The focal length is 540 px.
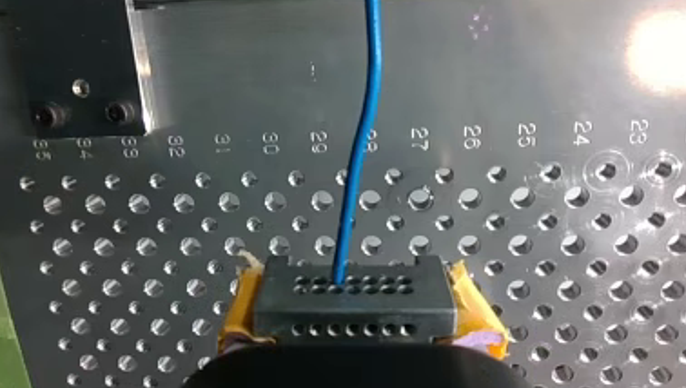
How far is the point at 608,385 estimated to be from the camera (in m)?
0.235

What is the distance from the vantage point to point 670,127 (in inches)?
7.96

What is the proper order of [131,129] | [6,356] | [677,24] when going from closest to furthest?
[677,24], [131,129], [6,356]

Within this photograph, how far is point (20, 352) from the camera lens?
267mm

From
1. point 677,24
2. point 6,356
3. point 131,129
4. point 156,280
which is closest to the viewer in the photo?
point 677,24

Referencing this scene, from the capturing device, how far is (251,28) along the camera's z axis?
21.0 centimetres

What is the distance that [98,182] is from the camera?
0.236m

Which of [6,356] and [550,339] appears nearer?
[550,339]

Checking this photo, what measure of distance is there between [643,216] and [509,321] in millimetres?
67

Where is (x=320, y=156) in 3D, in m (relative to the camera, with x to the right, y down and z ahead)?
(-0.009, -0.015, 0.221)

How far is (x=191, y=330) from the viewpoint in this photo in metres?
0.252

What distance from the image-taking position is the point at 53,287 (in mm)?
254

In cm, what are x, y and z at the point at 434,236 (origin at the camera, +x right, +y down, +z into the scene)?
(3.8, 1.8, 22.5)

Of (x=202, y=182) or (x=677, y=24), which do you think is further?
(x=202, y=182)

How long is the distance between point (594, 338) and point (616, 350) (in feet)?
0.036

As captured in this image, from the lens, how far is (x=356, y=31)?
0.205 m

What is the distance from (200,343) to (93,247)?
65 millimetres

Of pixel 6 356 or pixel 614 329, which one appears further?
pixel 6 356

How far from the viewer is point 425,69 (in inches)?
8.13

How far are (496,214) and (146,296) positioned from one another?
15.9 cm

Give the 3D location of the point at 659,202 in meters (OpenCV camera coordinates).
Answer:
(0.121, 0.003, 0.210)

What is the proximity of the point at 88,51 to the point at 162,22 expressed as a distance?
0.032 meters

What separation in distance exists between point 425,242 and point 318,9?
0.101 m
